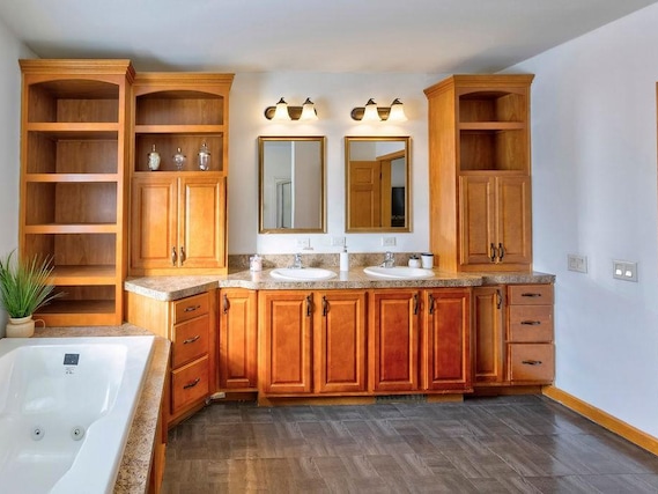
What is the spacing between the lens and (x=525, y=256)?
10.8 ft

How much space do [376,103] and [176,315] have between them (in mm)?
2350

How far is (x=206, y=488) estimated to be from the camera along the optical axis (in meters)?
2.01

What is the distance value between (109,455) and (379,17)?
8.47 ft

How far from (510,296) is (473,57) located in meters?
1.85

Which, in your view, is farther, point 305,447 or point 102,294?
point 102,294

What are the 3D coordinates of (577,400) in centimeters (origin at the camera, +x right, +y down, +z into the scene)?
(172, 107, 291)

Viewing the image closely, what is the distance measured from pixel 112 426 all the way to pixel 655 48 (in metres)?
3.27

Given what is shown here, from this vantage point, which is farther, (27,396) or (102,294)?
(102,294)

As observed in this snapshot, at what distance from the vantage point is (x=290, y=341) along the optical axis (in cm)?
288

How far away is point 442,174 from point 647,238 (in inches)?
56.7

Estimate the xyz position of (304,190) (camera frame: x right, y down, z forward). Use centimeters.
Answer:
(-21, -48, 350)

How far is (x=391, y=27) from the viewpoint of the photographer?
2.65m

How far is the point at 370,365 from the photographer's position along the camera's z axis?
293 cm

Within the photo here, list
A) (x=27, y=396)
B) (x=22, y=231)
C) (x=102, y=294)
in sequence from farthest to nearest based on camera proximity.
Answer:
(x=102, y=294) → (x=22, y=231) → (x=27, y=396)

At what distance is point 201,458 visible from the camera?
2271mm

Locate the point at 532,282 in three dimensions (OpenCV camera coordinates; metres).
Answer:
(1.52, 0.27, 3.12)

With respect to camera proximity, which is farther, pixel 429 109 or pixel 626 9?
pixel 429 109

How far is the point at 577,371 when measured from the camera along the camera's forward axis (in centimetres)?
293

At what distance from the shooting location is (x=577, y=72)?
9.51 ft

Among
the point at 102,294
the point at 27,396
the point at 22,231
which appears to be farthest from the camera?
the point at 102,294

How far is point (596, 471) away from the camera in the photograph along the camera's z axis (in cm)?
221

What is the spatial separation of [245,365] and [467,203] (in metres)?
2.06
